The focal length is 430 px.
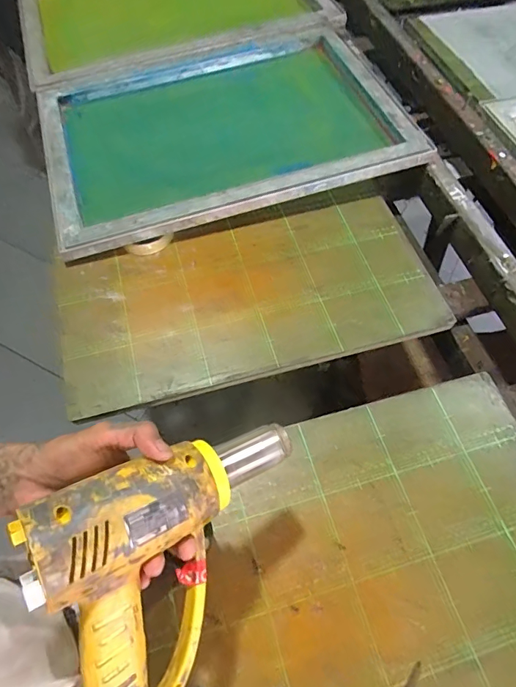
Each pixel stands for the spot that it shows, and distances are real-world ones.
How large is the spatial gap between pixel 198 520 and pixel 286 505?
0.242 metres

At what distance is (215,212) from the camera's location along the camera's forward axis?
0.737 m

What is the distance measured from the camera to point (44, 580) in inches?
10.52

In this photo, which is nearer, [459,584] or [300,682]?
[300,682]

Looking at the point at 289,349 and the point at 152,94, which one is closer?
the point at 289,349

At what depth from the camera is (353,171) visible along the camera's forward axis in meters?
0.764

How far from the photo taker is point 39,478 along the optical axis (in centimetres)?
33.2

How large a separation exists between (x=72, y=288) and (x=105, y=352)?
0.145m

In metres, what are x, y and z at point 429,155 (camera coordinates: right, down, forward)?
(0.316, -0.345, 0.790)

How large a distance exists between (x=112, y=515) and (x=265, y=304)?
44.5cm

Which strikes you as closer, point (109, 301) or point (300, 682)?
point (300, 682)

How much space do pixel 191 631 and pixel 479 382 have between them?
0.509m

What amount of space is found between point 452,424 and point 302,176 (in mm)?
473

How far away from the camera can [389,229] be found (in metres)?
0.774

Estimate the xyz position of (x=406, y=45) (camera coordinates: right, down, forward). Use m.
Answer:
(0.349, -0.701, 1.009)

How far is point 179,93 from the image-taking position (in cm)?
92.8

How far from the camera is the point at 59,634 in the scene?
0.341 metres

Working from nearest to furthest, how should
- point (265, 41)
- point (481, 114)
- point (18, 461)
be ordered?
1. point (18, 461)
2. point (481, 114)
3. point (265, 41)

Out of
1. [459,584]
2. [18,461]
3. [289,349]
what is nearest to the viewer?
[18,461]

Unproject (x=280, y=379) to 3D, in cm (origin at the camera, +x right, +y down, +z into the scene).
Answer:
(5.3, 8.4, 102.1)

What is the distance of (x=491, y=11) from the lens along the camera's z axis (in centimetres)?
115.6

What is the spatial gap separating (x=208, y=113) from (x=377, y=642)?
3.083 feet

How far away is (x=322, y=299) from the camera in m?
0.697
